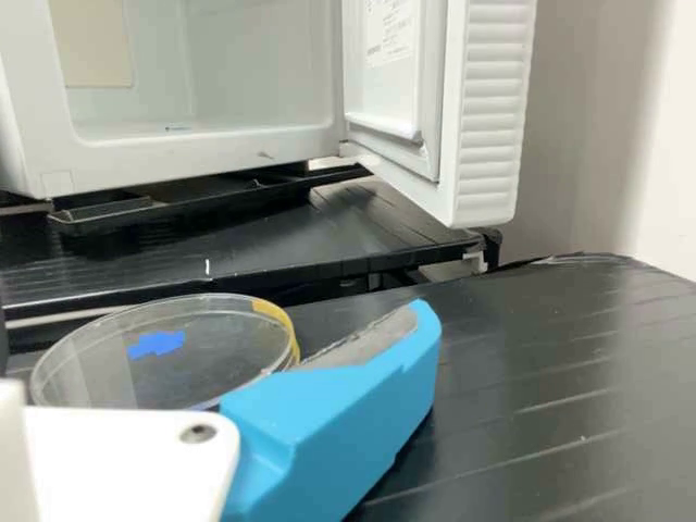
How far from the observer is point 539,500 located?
122 mm

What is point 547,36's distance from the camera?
340mm

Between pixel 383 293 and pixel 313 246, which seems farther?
pixel 313 246

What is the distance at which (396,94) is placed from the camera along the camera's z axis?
32.7 centimetres

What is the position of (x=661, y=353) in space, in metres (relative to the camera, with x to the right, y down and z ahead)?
(0.118, 0.036, 0.183)

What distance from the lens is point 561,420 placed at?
0.492 ft

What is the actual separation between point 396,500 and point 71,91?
26.33 inches

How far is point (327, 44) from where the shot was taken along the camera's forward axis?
0.51 metres

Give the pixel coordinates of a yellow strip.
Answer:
[274,309]

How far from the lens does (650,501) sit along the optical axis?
120mm

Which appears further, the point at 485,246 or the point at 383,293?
the point at 485,246

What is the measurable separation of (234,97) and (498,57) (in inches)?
19.27

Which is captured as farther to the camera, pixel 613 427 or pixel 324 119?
pixel 324 119

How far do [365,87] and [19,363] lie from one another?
1.096 ft

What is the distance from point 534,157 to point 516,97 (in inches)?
6.01

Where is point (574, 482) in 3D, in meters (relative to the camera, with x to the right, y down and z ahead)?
(0.059, 0.059, 0.127)

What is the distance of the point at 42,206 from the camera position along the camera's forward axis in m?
0.48

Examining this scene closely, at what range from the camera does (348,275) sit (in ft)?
1.05
